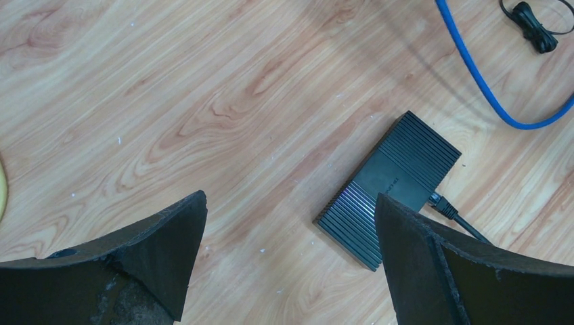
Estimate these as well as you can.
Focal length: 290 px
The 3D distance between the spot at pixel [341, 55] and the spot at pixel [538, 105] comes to 22.4 centimeters.
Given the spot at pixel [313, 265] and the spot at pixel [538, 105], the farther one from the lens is the spot at pixel [538, 105].
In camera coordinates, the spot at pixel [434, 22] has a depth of 32.9 centimeters.
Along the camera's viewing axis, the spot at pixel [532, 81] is 32.3 centimeters out.
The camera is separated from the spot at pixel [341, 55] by 31.4 centimeters.
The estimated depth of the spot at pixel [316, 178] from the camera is 28.8 centimeters.
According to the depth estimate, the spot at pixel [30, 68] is 28.9 centimeters from the camera.
